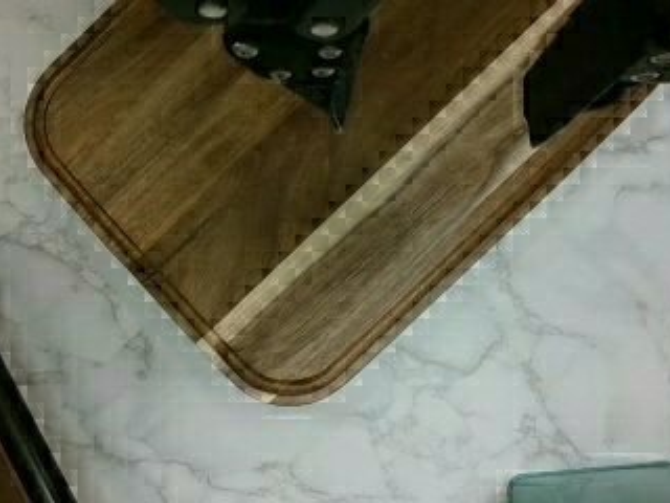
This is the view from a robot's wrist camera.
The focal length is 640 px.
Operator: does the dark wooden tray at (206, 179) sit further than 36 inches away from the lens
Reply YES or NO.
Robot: NO.
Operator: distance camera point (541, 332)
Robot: 17.4 inches.
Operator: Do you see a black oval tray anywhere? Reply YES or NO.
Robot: NO.
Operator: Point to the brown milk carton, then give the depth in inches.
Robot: I can't spot any brown milk carton.
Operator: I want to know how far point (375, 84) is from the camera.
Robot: 17.5 inches.
